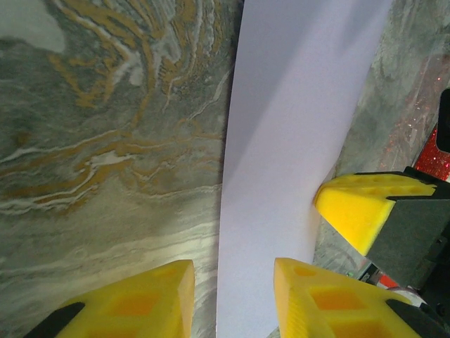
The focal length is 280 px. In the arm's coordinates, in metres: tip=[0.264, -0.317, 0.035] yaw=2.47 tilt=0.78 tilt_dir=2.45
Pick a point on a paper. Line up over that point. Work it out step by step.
Paper: at (306, 51)
Spot straight below the gripper: (194, 243)
Gap right in the image ≈ 0.061 m
Gap up in the image ≈ 0.066 m
Image right, in the arm's axes = (cos(yaw), sin(yaw)) = (cos(2.47), sin(2.47)) = (-0.783, 0.622)
Image up, in the arm's axes = (-sin(yaw), cos(yaw)) = (-0.622, -0.783)
Move = gap right × image right + gap up × image up = 0.061 × (-0.783, 0.622) + 0.066 × (-0.622, -0.783) = (-0.089, -0.014) m
Goal = tip + move = (0.264, -0.317) + (-0.089, -0.014) = (0.175, -0.331) m
Length of the move = √((-0.089)² + (-0.014)²) = 0.090 m
Lined up already (within 0.02 m)? 0.090 ≥ 0.02, so no
